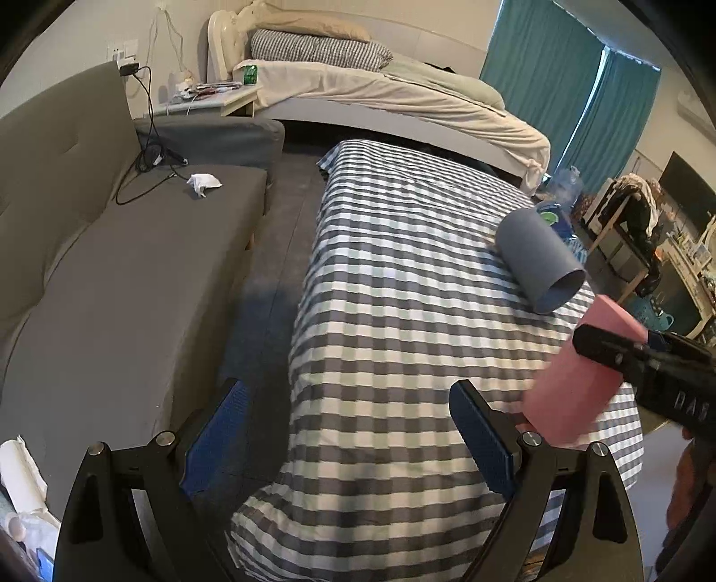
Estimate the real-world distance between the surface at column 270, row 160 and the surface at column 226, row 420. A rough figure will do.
Straight-line distance, the surface at column 270, row 160 to the surface at column 226, row 420: 81 centimeters.
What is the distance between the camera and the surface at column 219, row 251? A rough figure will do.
Along the camera's viewing axis, the surface at column 219, row 251 is 50 centimeters out.
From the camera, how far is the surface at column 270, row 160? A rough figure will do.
The depth of the surface at column 270, row 160 is 72 centimeters.
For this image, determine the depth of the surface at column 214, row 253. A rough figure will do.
The range from the camera to the surface at column 214, row 253 is 49 centimeters.
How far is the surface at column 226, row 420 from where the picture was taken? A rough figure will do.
The range from the camera to the surface at column 226, row 420 is 9 centimeters.
